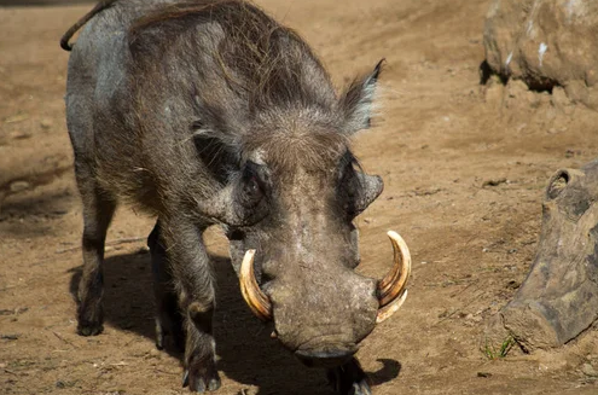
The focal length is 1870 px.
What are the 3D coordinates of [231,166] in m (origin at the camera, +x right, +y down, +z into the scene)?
(-0.30, -0.14, 8.20)

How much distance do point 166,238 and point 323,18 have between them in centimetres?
1496

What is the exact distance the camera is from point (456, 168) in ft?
43.4

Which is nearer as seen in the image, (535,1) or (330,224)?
(330,224)

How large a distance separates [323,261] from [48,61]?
14.6m

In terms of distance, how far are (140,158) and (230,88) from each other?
95cm

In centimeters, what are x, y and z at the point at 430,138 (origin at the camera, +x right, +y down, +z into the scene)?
(105, -47, 1496)

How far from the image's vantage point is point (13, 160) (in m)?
16.9

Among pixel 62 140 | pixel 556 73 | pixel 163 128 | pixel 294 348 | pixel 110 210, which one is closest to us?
pixel 294 348

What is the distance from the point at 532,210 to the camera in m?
10.4

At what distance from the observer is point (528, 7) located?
14747 mm

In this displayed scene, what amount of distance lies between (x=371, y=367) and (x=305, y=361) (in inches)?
70.7

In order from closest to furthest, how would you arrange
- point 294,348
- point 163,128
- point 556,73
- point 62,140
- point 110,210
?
point 294,348, point 163,128, point 110,210, point 556,73, point 62,140

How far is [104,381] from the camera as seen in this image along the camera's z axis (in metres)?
9.10

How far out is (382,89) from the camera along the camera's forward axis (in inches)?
370

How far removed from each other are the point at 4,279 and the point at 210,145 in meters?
4.58

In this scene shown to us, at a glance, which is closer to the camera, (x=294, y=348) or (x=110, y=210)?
(x=294, y=348)

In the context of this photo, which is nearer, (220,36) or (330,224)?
(330,224)

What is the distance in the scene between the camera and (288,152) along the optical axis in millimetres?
7596

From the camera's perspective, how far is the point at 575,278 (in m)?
7.77

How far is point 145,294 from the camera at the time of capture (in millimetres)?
12191

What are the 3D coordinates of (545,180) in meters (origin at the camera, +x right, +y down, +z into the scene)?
(1.53, -0.10, 11.61)

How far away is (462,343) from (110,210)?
11.3ft
